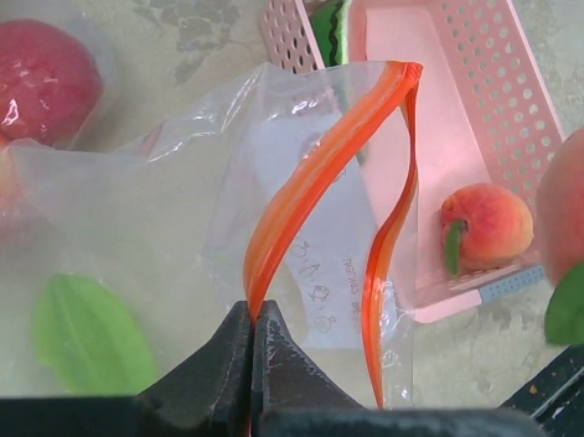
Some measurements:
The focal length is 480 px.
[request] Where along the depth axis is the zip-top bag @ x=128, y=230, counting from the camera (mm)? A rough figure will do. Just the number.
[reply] 326
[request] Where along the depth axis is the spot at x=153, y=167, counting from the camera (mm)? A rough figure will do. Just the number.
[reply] 348
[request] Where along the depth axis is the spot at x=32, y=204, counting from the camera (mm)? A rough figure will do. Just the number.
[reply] 283
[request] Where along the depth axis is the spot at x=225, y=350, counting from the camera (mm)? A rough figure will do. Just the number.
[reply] 104
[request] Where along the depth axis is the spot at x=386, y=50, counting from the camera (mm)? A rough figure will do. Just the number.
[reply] 462
